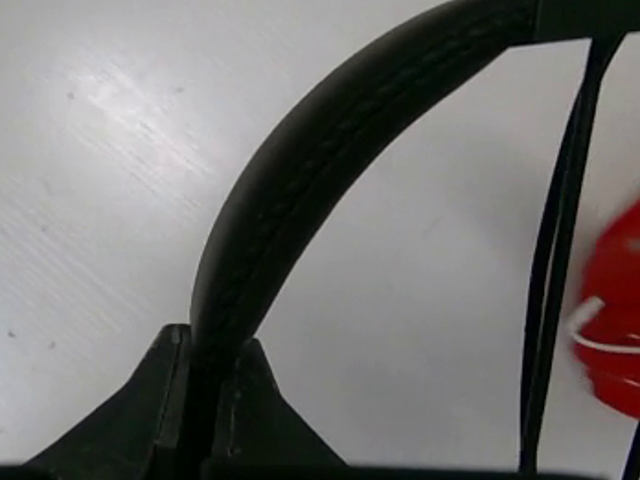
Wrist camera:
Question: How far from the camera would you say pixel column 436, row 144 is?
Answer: approx. 45 cm

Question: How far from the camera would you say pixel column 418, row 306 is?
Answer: approx. 45 cm

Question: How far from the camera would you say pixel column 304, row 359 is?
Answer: approx. 45 cm

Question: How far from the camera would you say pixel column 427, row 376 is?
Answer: approx. 46 cm

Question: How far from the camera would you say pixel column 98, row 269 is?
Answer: approx. 43 cm

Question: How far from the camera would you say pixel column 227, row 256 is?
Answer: approx. 11 cm

